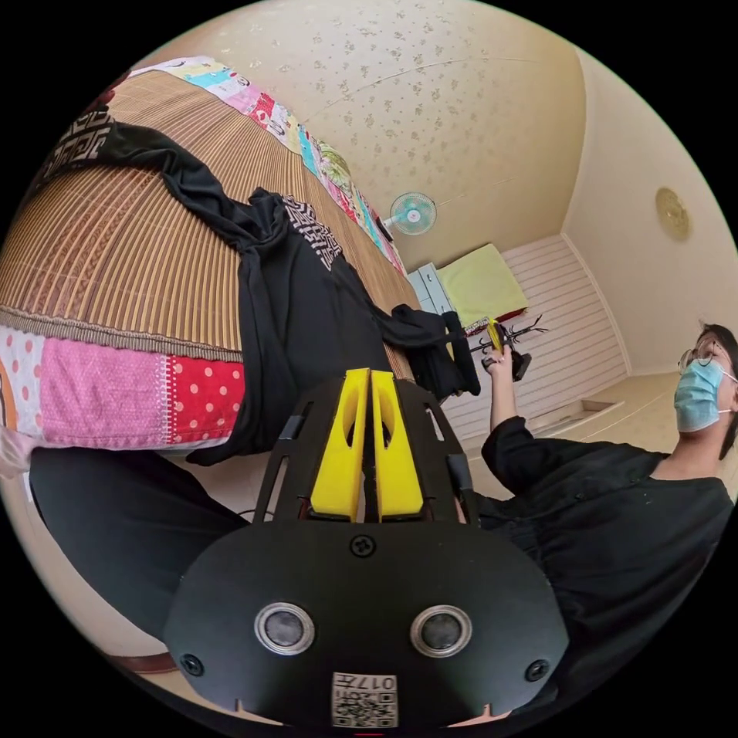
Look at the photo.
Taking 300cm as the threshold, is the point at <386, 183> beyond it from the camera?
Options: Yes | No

No

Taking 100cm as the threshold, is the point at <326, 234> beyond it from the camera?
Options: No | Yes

No

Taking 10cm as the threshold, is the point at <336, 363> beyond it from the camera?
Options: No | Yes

Yes

